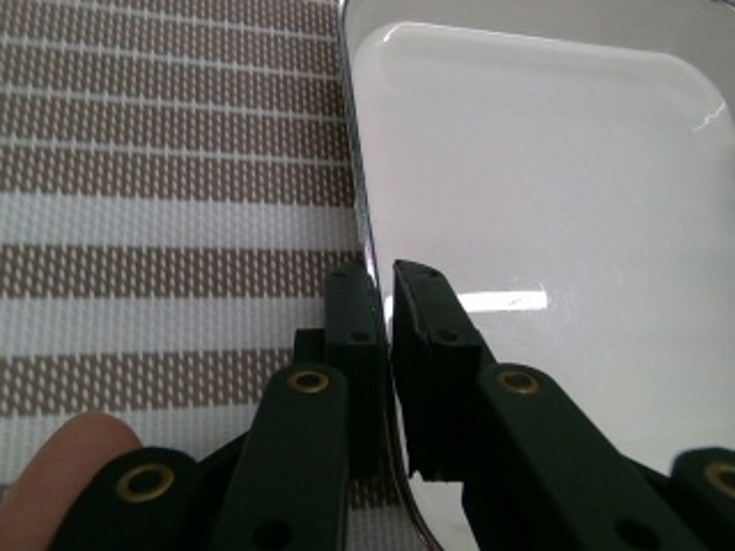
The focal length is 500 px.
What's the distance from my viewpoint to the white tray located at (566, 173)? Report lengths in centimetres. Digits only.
14.0
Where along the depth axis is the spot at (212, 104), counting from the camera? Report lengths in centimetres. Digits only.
11.9
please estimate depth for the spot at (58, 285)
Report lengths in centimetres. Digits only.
9.7
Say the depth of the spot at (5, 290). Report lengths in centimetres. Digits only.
9.4
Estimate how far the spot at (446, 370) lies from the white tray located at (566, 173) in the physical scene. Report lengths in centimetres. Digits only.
8.9
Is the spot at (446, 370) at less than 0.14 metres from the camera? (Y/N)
Y
